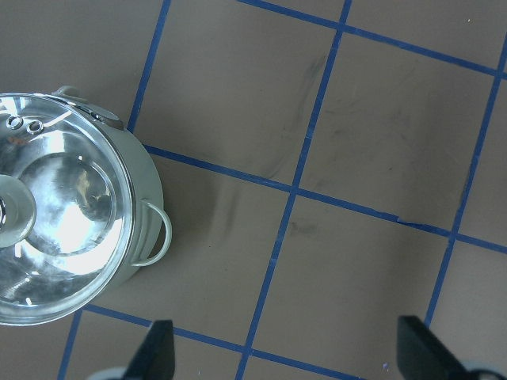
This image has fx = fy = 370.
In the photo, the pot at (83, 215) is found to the left of the gripper.
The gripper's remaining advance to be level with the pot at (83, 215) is 27.8 centimetres.
